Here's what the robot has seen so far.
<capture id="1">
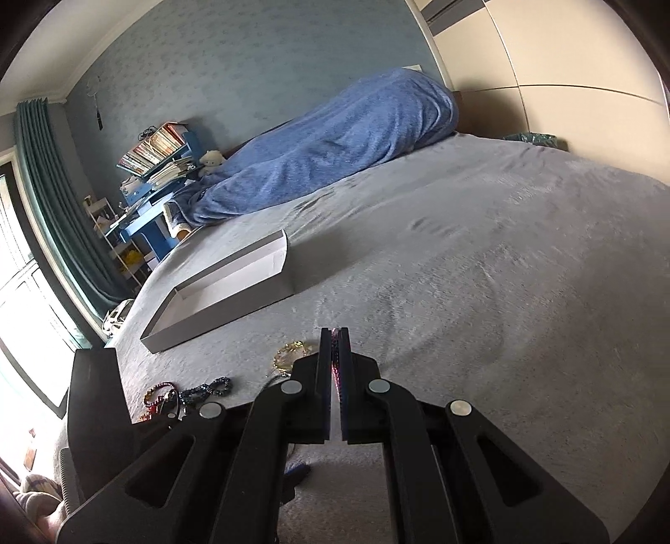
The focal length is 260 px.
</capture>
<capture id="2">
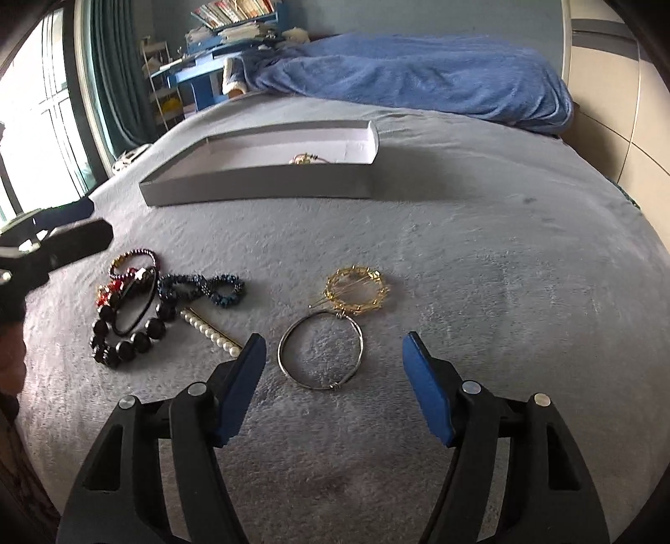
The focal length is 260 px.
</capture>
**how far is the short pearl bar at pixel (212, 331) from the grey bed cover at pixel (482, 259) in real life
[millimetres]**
197

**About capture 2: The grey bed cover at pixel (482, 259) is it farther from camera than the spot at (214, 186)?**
No

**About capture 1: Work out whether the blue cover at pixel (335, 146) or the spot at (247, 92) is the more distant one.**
spot at (247, 92)

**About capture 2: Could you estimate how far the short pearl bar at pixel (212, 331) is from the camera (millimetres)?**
141

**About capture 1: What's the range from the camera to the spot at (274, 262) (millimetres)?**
458

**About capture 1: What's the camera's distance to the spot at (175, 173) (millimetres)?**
1178

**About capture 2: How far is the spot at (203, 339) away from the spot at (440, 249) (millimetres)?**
178

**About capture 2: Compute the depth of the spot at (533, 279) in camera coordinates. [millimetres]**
158

